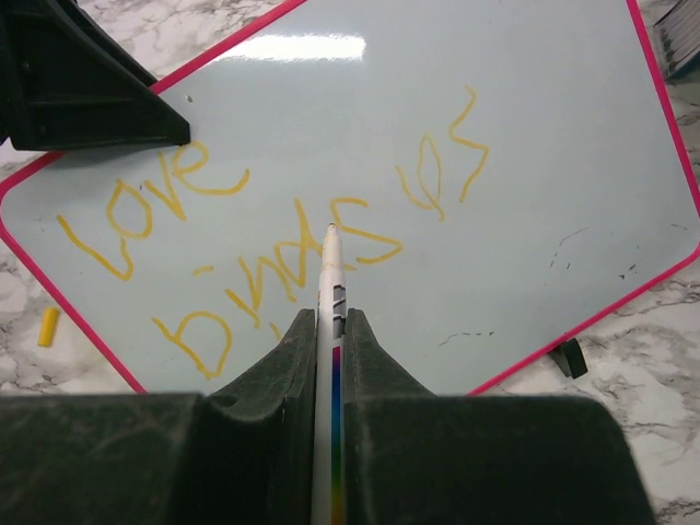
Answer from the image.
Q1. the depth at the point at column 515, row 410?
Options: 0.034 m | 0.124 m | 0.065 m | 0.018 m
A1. 0.034 m

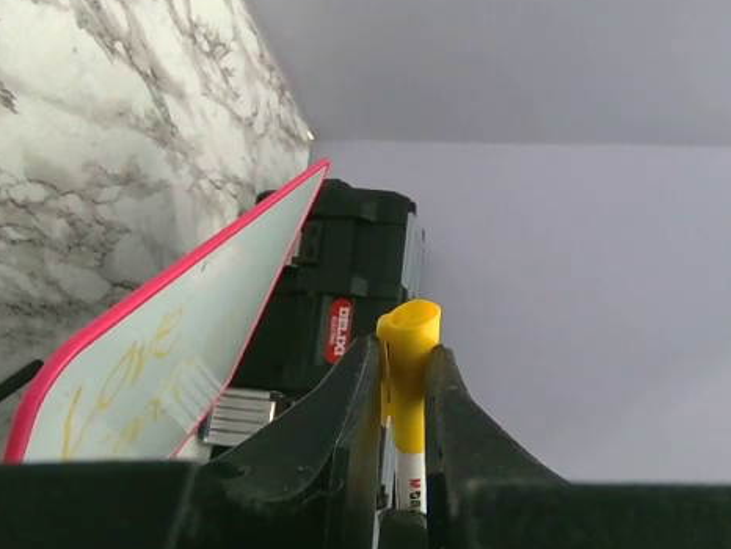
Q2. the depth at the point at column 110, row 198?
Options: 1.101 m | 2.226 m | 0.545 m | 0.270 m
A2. 0.545 m

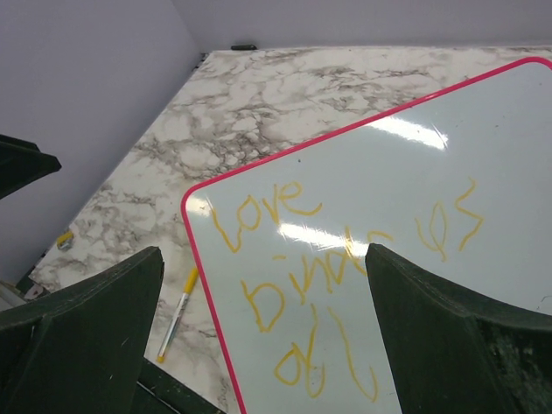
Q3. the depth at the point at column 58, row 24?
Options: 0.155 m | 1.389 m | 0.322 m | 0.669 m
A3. 0.669 m

